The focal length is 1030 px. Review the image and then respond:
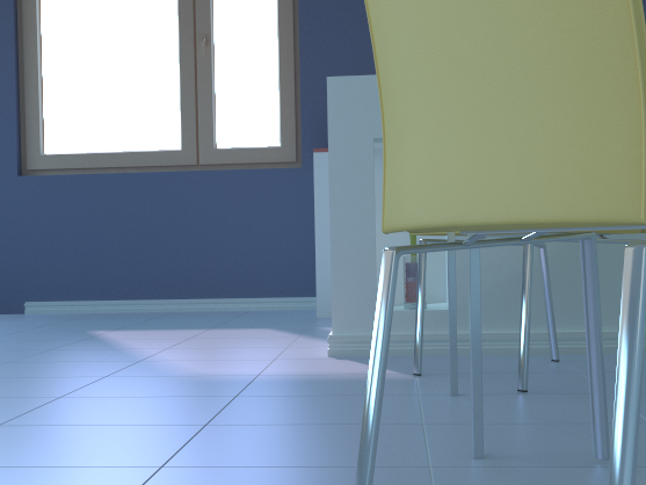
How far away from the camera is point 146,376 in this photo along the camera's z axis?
2561 mm

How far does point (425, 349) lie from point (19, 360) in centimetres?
119

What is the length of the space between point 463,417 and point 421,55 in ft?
3.03

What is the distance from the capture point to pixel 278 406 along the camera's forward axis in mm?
2034

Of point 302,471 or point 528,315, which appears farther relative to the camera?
point 528,315

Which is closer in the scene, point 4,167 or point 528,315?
point 528,315

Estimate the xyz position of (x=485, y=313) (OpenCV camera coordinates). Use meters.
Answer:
(0.46, 0.20, 2.92)

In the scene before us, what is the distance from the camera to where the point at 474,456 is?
4.95ft

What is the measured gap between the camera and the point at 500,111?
3.44ft

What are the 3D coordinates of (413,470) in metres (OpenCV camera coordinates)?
(0.13, 0.32, 1.44)

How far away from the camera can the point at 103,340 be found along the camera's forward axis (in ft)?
11.9

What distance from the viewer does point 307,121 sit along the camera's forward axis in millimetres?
5163

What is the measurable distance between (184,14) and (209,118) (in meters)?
0.55

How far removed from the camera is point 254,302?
5171mm

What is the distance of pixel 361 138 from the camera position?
294 centimetres

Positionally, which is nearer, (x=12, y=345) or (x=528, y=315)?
(x=528, y=315)

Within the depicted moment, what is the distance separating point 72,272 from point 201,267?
67 centimetres

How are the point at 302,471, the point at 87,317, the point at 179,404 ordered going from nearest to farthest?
the point at 302,471 < the point at 179,404 < the point at 87,317

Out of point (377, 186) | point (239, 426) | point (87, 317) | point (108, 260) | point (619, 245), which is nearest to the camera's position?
point (239, 426)

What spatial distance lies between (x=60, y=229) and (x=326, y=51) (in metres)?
1.63

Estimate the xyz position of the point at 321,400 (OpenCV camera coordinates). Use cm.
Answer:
(0, 32, 210)

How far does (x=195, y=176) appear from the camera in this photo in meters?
5.20

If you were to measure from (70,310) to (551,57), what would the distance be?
179 inches
